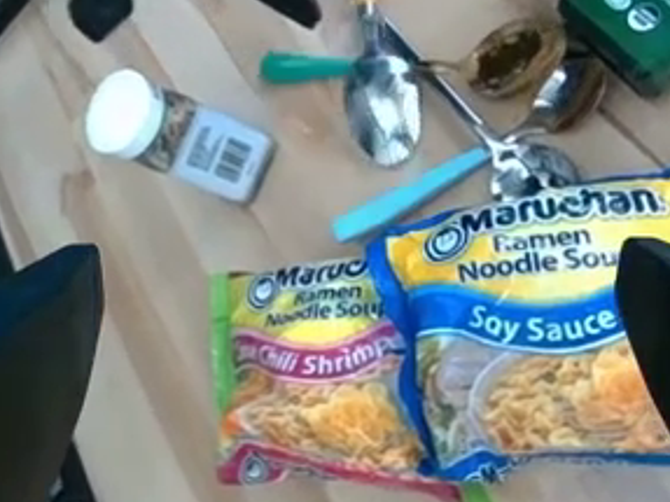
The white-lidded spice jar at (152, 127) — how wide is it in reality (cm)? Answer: Best guess: 3.9 cm.
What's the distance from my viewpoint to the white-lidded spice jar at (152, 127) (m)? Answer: 0.376 m from the camera.
